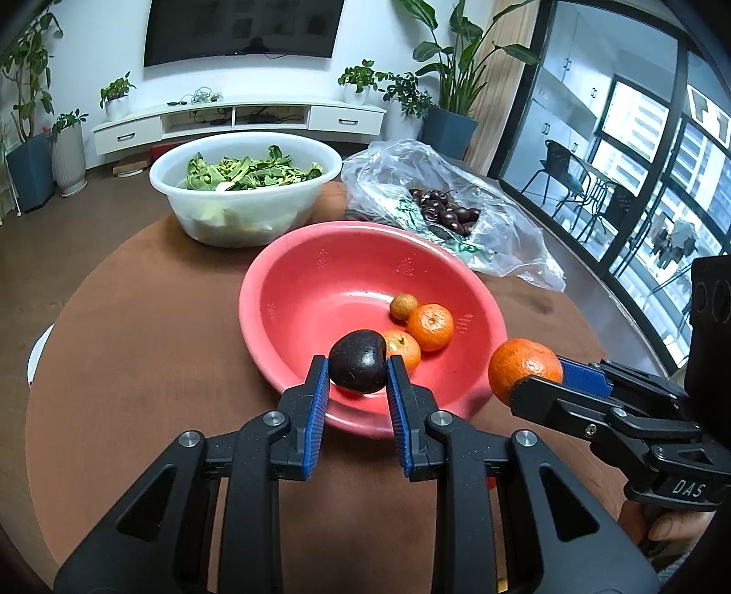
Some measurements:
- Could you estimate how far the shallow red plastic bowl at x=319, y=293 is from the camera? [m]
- 0.255 metres
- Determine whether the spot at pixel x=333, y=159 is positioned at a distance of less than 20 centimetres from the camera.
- no
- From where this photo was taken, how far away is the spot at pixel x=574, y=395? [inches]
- 3.2 inches
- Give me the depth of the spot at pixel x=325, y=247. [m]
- 0.251 metres
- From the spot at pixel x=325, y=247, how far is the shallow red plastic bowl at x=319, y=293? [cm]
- 4.1 centimetres
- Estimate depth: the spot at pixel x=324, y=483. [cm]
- 15.0 centimetres
